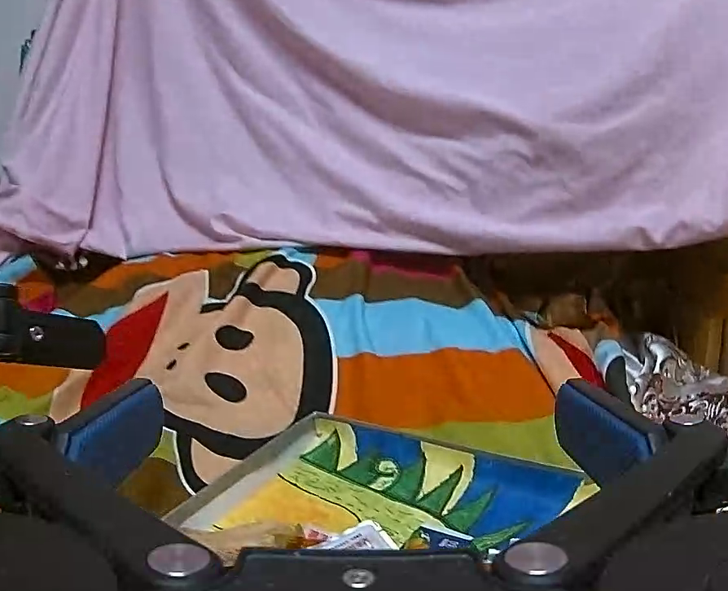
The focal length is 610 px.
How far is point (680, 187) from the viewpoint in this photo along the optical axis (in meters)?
0.619

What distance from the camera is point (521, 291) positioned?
29.68 inches

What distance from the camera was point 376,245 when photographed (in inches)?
29.76

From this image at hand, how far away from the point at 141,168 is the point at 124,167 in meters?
0.035

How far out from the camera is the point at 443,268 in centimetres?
74.6

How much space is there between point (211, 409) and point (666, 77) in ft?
2.014

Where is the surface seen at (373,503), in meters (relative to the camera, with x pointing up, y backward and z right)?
(-0.177, -0.499, 0.008)

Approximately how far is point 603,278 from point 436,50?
37.4cm

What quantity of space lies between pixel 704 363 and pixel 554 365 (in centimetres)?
25.5

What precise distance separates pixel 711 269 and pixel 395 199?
16.37 inches

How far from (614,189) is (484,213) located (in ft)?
0.521

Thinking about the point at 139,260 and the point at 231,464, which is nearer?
the point at 231,464

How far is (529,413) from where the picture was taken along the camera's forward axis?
552 millimetres

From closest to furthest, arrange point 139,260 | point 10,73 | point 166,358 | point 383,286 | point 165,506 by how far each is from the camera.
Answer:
point 165,506 < point 166,358 < point 383,286 < point 139,260 < point 10,73

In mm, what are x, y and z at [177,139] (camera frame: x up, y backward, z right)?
(242, -907, -294)

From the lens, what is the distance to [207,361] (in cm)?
63.2

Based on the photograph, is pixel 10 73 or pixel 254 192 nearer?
pixel 254 192

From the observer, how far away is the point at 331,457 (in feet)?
1.848

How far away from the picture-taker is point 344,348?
0.654 m

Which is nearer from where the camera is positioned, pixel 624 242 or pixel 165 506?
pixel 165 506

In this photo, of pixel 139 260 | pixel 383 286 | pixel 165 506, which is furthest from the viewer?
pixel 139 260

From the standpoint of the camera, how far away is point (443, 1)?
738 mm

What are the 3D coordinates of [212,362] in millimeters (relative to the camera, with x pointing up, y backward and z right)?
(-73, -633, -160)
